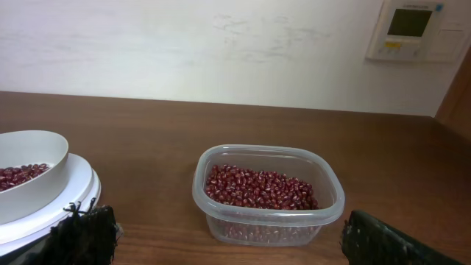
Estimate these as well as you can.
From the lens, the white bowl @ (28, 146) is about 0.294 m away.
Aligning the TCP with the white bowl requires a shift to the left.
